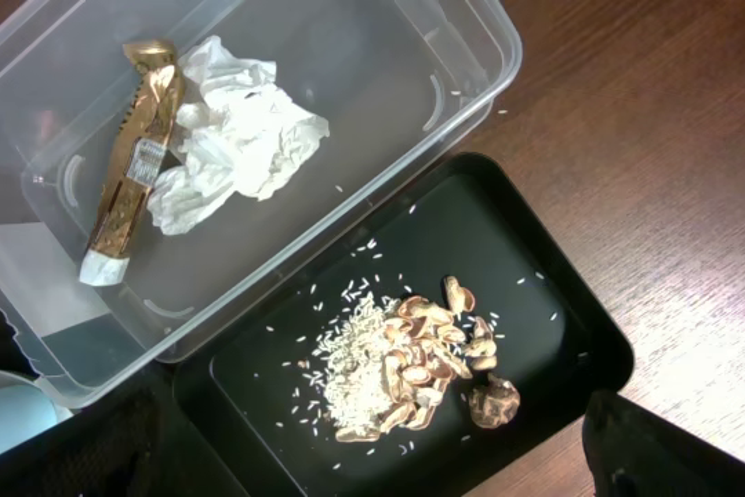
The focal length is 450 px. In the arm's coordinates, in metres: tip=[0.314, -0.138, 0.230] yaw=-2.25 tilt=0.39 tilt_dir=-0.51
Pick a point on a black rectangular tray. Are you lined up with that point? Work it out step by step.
Black rectangular tray: pixel (457, 227)
Where the gripper would land: (392, 280)
Offset right in the picture ≈ 0.046 m
Offset up in the picture ≈ 0.040 m
Picture right, in the arm's axes = (cos(yaw), sin(yaw)) = (cos(-2.25), sin(-2.25)) = (-0.628, -0.778)
Picture up, in the arm's axes = (-sin(yaw), cos(yaw)) = (0.778, -0.628)
Move = offset right · picture right + offset up · picture up = 0.046 · (-0.628, -0.778) + 0.040 · (0.778, -0.628) = (0.002, -0.061) m
Target = tip + move = (0.314, -0.138) + (0.002, -0.061) = (0.316, -0.199) m
Length of the move = √(0.002² + (-0.061)²) = 0.061 m
Lined up (within 0.02 m)? 0.061 ≥ 0.02, so no
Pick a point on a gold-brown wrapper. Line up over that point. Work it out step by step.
Gold-brown wrapper: pixel (146, 126)
Where the gripper would land: (392, 280)
Offset right in the picture ≈ -0.167 m
Offset up in the picture ≈ 0.107 m
Picture right, in the arm's axes = (cos(yaw), sin(yaw)) = (cos(-2.25), sin(-2.25)) = (-0.628, -0.778)
Picture up, in the arm's axes = (-sin(yaw), cos(yaw)) = (0.778, -0.628)
Move = offset right · picture right + offset up · picture up = -0.167 · (-0.628, -0.778) + 0.107 · (0.778, -0.628) = (0.188, 0.063) m
Target = tip + move = (0.314, -0.138) + (0.188, 0.063) = (0.502, -0.075) m
Length of the move = √(0.188² + 0.063²) = 0.198 m
Lined up already (within 0.02 m)? 0.198 ≥ 0.02, so no
